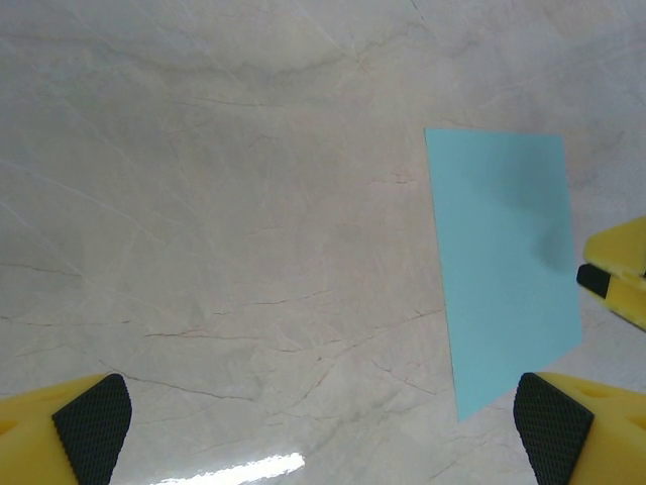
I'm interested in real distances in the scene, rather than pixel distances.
1. How far is it from pixel (595, 461) over to pixel (276, 435)? A rough figure will do.
approx. 14 centimeters
2. How far is it from pixel (223, 54) over to pixel (453, 417)? A rough figure will do.
approx. 25 centimeters
3. How far is it from pixel (203, 295) over to pixel (552, 406)? A rough figure will do.
approx. 13 centimeters
4. Is pixel (595, 461) farther from the camera than pixel (533, 199), or is it the other way around?
pixel (533, 199)
5. In this picture, how far from the camera is pixel (203, 295)? A rough figure will do.
approx. 16 centimeters
